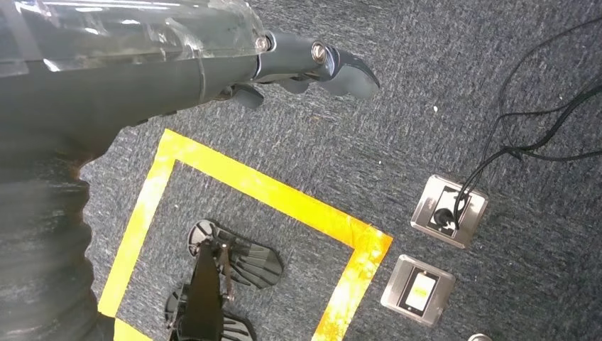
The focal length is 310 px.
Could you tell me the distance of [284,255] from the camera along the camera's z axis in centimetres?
68.0

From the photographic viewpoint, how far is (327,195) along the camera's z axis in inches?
25.95

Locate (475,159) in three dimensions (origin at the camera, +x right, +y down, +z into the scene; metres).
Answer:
(0.341, -0.017, 0.595)

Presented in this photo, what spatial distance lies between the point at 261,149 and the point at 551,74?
58.7cm

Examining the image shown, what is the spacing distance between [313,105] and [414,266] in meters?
0.394

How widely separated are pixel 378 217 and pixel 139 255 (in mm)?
596

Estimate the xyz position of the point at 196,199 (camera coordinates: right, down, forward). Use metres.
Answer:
(-0.251, 0.075, 0.730)

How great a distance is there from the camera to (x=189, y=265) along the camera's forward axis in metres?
0.738

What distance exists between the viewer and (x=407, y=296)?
2.033 feet

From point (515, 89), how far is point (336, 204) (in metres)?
0.411

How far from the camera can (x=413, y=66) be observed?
62.3 cm

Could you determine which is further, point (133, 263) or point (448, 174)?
point (133, 263)

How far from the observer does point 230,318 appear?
699 mm

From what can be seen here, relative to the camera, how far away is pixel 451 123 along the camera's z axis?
606mm

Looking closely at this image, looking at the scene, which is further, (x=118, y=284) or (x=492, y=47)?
(x=118, y=284)

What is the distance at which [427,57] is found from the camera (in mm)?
617

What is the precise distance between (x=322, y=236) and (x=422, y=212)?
8.29 inches

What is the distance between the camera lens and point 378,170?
0.636 m

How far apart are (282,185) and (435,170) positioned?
1.052 feet

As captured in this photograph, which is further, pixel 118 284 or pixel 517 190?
pixel 118 284

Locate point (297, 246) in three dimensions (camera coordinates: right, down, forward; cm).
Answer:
(-0.8, 17.3, 67.3)
